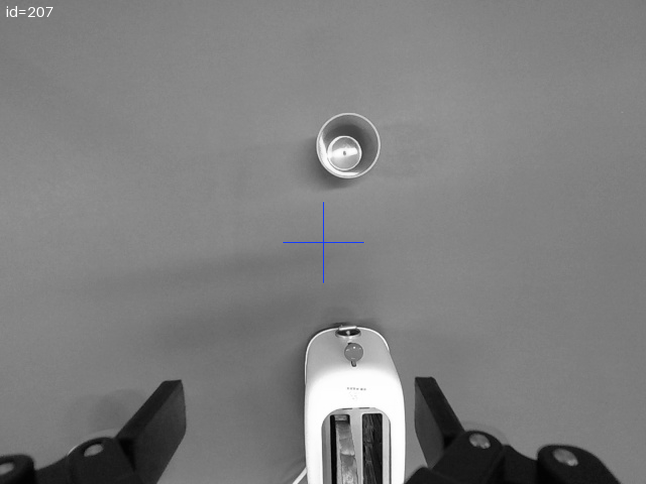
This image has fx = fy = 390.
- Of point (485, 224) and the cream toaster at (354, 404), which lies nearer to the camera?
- The cream toaster at (354, 404).
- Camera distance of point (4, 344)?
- 25.5 in.
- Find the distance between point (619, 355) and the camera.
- 25.6 in.
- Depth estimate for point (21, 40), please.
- 22.9 in.
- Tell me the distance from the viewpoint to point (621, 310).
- 25.1 in.
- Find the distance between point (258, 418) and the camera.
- 26.4 in.
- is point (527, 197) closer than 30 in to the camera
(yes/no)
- Yes.
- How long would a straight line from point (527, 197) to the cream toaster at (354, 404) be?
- 16.3 in.
